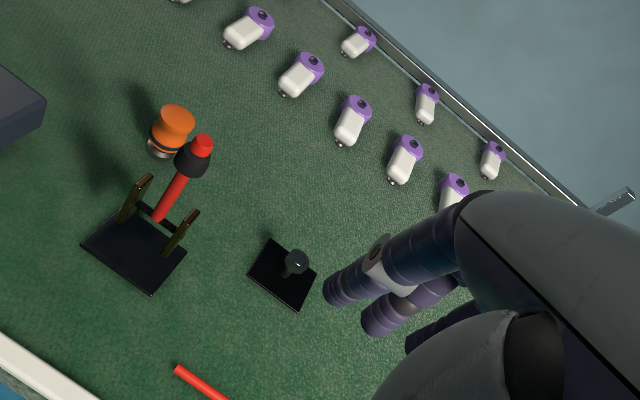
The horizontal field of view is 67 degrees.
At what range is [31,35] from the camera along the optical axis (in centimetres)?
75.9

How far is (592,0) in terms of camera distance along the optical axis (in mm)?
2006

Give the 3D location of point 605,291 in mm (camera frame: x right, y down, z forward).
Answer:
(41, 13, 70)

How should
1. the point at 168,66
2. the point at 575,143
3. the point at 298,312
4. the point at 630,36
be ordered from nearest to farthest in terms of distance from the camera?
the point at 298,312 → the point at 168,66 → the point at 630,36 → the point at 575,143

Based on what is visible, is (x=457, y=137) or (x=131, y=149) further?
(x=457, y=137)

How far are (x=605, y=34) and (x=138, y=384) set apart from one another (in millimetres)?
2255

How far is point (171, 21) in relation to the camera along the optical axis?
0.983 m

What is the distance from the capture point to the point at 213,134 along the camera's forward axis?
2.828 ft

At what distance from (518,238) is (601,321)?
0.031m

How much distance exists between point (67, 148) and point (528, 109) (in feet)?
7.110

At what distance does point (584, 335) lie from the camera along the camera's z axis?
0.068 metres

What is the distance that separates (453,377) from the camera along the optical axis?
7.8 cm

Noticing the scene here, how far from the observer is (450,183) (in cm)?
117.6

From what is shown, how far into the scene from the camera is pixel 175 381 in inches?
22.83

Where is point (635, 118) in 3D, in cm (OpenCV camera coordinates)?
(142.8, -36.9, 220.6)

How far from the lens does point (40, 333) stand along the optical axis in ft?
1.735

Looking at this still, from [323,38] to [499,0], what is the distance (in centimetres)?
118.3

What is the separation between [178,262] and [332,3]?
1.059 m

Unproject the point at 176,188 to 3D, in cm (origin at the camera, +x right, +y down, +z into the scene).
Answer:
(-16.1, -1.3, 54.6)

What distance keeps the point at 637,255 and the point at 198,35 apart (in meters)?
1.040

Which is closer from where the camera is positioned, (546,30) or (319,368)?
(319,368)

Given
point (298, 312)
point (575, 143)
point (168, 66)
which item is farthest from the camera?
point (575, 143)
